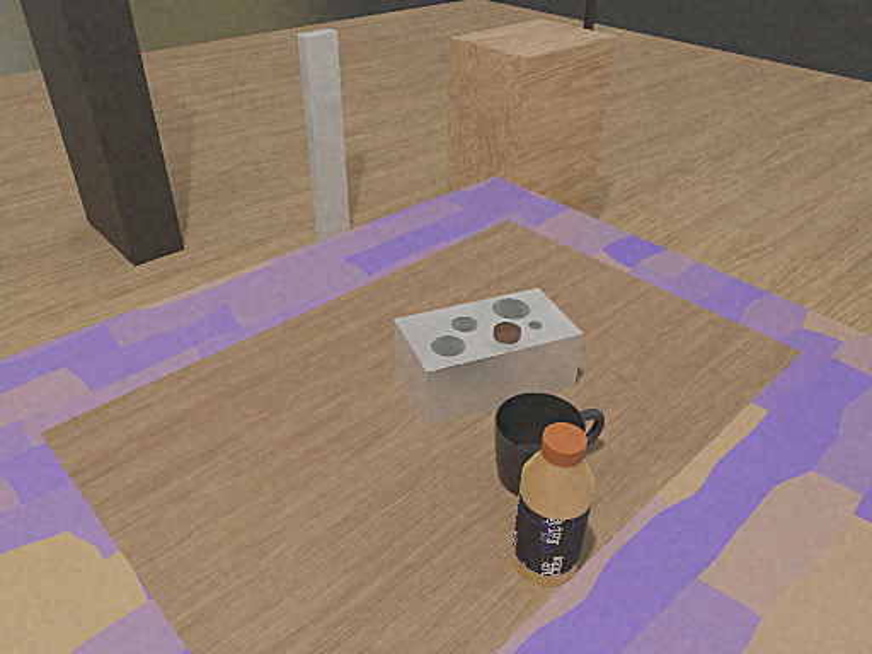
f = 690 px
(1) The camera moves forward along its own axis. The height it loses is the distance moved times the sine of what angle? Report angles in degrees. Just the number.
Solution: 35
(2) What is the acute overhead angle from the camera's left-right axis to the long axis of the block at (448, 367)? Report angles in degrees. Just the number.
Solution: 22
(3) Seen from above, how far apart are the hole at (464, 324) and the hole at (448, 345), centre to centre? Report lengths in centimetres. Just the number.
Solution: 4.0
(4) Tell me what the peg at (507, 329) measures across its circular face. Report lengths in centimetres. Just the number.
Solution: 2.7
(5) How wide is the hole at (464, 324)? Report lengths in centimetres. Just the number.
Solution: 2.7
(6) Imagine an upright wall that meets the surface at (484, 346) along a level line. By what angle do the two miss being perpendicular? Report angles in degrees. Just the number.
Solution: 0
